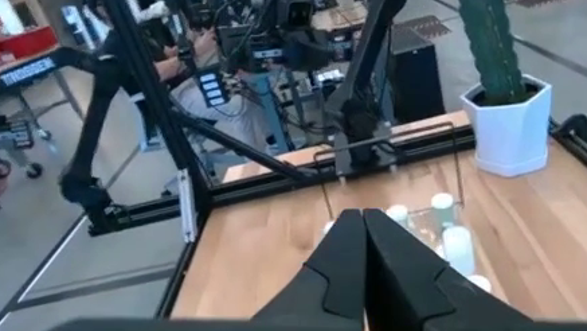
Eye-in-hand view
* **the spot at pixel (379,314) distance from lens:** 0.085 m
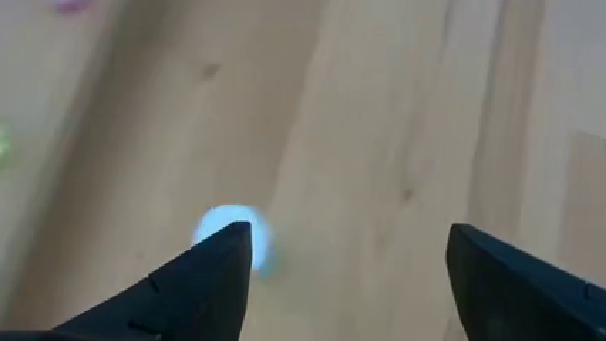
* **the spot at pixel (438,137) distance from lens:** 0.236 m
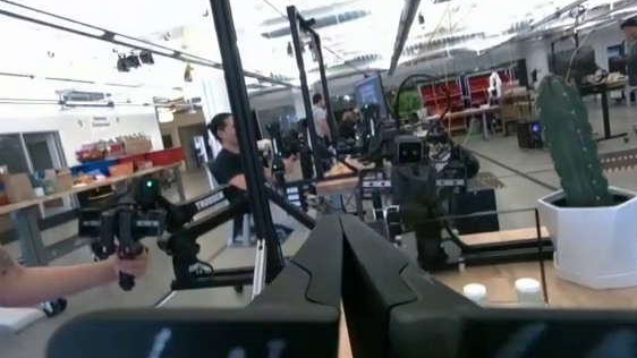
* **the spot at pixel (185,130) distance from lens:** 5.094 m
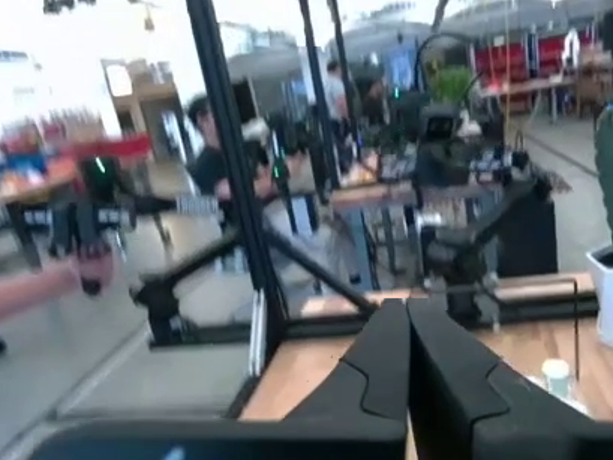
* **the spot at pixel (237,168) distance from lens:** 0.881 m
